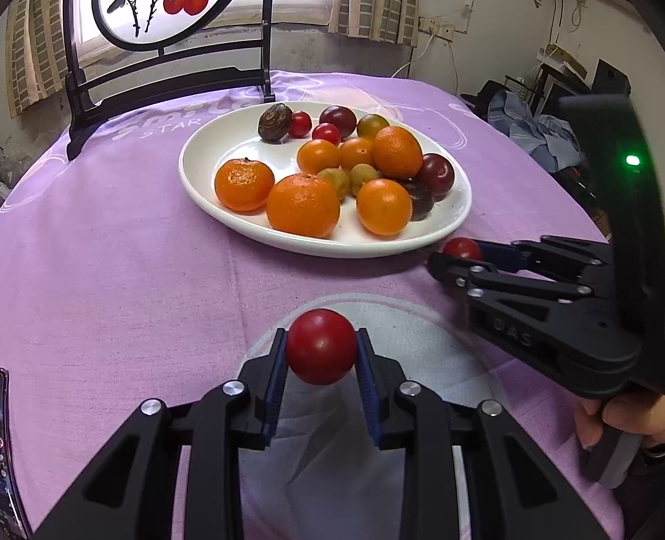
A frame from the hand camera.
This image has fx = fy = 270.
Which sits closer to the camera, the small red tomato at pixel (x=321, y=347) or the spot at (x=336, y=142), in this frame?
Going with the small red tomato at pixel (x=321, y=347).
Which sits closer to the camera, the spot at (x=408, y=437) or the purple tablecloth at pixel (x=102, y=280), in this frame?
Going with the spot at (x=408, y=437).
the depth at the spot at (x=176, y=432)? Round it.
Roughly 6 cm.
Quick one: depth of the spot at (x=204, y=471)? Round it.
About 4 cm.
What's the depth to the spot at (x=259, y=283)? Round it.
The camera is 16 cm from the spot at (x=259, y=283).
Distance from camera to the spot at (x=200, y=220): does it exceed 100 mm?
Yes.
